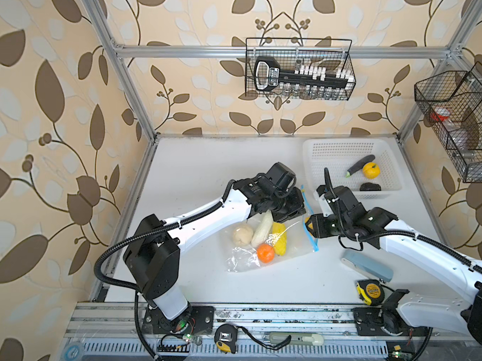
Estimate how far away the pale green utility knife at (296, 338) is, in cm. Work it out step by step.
Opposite edges: (268, 338), (324, 338)
Physical size ≈ 15.4 cm
Size in the image = 324 - 268 = 56 px
Focal length ≈ 260 px
Depth = focal length * physical size / size in the image = 260 * 15.4 / 56 = 71.5 cm
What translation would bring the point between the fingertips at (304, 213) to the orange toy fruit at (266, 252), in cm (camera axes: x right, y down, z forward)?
-11.6, 13.2, 3.9
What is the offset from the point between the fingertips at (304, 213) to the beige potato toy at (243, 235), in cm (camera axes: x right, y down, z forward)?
-19.1, 8.9, 7.5
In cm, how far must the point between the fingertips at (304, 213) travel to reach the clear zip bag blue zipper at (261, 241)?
19.1
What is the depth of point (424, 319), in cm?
58.1
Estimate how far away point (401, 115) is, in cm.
117.6
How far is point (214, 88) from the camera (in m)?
1.064
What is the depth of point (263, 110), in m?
1.155
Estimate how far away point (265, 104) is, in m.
1.134
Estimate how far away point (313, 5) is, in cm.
83.1
